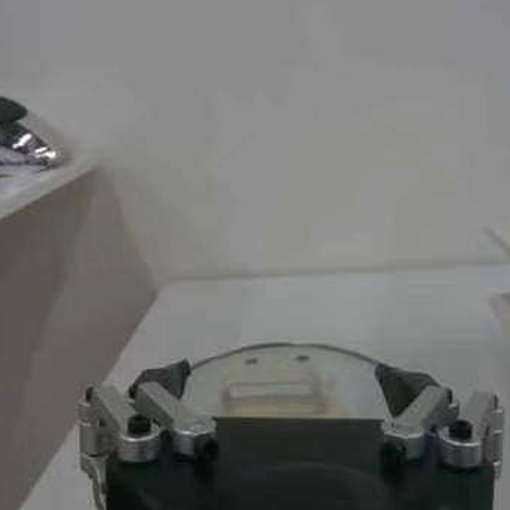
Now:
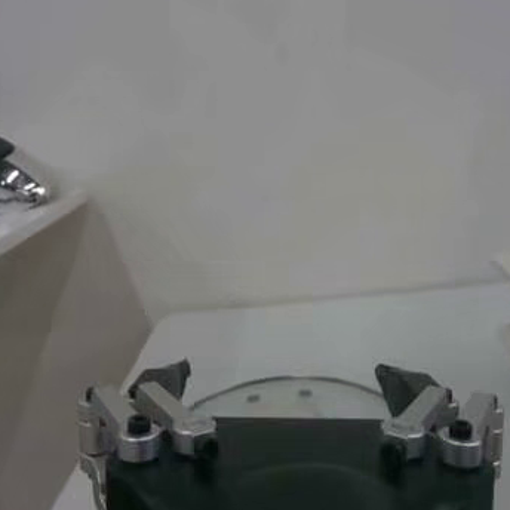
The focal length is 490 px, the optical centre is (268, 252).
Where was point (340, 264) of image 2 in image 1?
[343, 239]
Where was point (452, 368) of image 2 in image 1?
[448, 341]
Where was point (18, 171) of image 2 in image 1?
[30, 134]
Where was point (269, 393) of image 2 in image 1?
[266, 357]
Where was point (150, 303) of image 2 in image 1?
[155, 270]
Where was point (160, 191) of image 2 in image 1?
[169, 160]
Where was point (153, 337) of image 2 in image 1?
[155, 305]
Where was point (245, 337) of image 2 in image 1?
[247, 305]
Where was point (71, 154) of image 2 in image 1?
[82, 120]
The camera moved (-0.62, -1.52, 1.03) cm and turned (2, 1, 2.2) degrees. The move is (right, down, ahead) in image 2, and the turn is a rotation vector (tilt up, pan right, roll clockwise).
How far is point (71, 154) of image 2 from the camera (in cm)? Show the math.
Match in image 1: (82, 120)
Lens distortion: small
Corrected for the turn = (82, 120) rotated by (-2, -1, -2.2) degrees = (69, 145)
Parallax in y = 145 - 154 = -9 px, too small to triangulate
Depth by eye ≈ 68.3 cm
